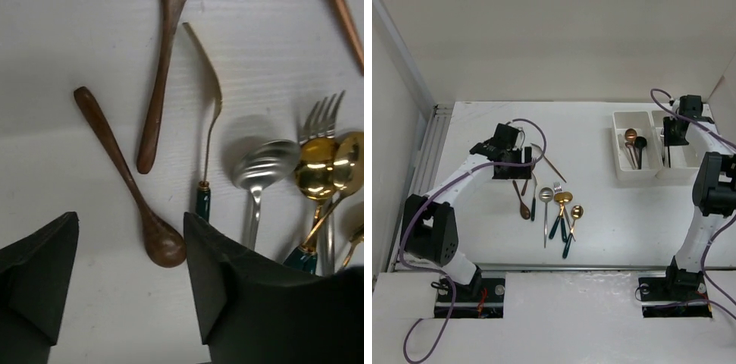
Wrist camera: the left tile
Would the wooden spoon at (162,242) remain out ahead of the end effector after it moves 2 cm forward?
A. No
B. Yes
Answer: B
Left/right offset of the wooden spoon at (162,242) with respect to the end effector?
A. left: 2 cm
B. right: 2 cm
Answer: B
